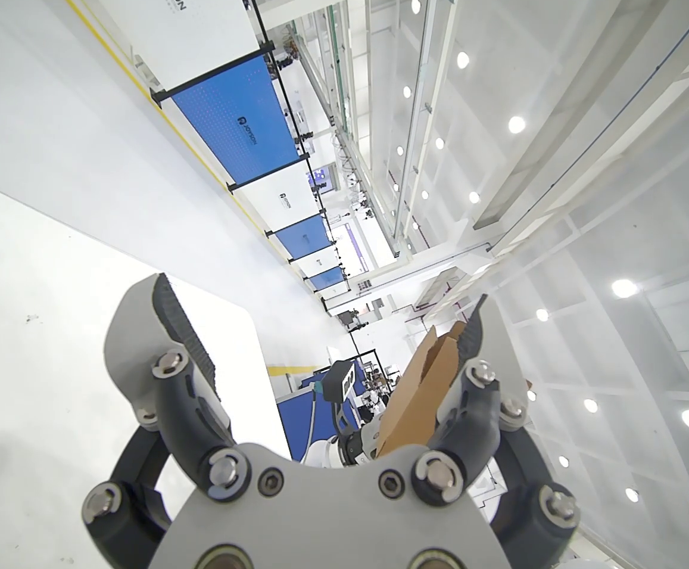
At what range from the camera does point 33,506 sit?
188mm

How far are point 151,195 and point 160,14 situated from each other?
4.536ft

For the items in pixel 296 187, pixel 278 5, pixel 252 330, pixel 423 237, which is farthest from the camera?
pixel 423 237

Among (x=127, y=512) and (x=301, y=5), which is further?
(x=301, y=5)

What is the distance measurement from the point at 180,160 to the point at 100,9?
115.9 centimetres

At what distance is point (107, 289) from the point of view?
0.355m

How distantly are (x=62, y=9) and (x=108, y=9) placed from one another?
1.178ft

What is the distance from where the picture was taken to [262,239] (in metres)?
4.372

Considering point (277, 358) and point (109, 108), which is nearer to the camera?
point (109, 108)

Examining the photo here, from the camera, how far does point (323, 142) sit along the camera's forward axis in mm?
6058

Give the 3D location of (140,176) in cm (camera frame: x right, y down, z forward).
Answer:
(-136.0, -72.4, 178.0)

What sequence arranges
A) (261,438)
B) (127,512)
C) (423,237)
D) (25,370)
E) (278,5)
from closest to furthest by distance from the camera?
(127,512) < (25,370) < (261,438) < (278,5) < (423,237)

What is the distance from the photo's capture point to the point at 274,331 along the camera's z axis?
10.679 ft

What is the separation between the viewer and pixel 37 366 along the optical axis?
23.4cm

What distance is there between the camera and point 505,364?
3.55 inches

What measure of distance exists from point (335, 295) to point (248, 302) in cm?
405.3

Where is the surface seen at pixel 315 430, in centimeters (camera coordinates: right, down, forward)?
(-12.4, 63.4, 122.3)

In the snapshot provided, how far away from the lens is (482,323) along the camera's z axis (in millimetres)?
105

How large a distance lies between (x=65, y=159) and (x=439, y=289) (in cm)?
751.7

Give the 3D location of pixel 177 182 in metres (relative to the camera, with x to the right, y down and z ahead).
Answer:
(-1.400, -0.857, 2.284)

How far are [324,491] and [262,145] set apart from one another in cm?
372.3

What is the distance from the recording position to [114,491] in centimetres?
6.2
